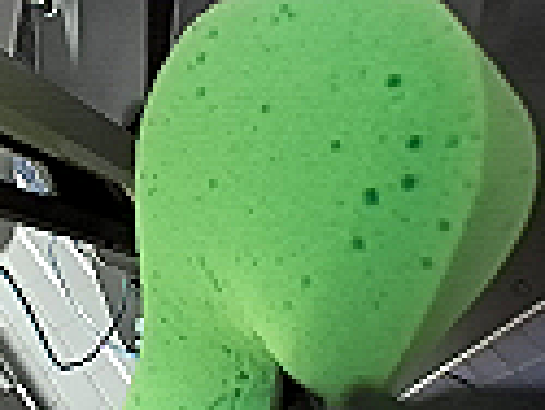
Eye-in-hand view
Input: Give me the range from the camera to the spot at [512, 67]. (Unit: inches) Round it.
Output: About 11 in from the camera.
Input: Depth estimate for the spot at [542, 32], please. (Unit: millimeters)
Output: 259 mm, roughly.
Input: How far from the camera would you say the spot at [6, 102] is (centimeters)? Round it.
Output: About 17 cm.
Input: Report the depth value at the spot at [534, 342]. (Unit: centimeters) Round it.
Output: Its depth is about 59 cm.
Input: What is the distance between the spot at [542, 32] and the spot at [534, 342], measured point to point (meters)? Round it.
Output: Roughly 0.50 m.
